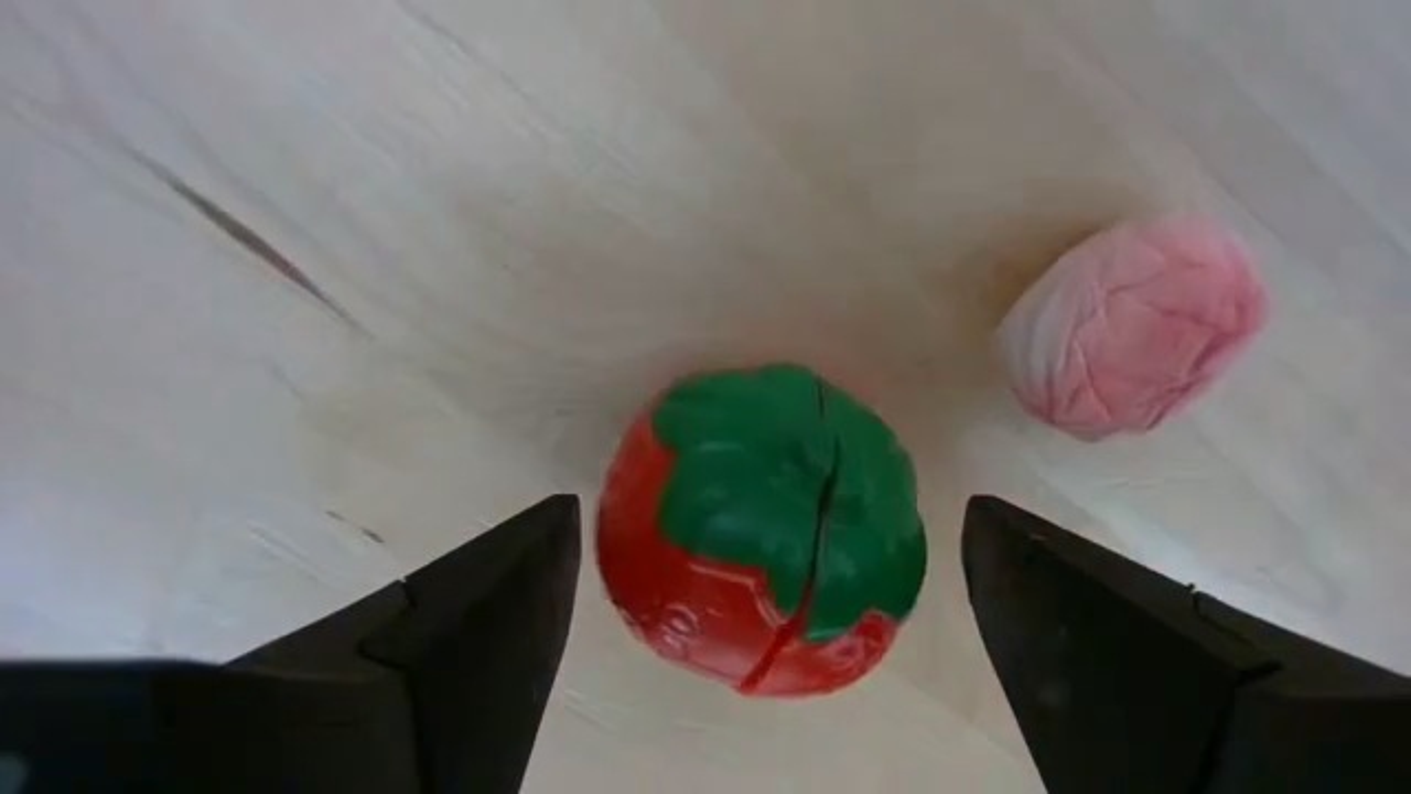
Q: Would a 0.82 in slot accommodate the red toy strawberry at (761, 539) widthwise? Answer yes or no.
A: no
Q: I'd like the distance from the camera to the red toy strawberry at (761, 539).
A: about 7.7 cm
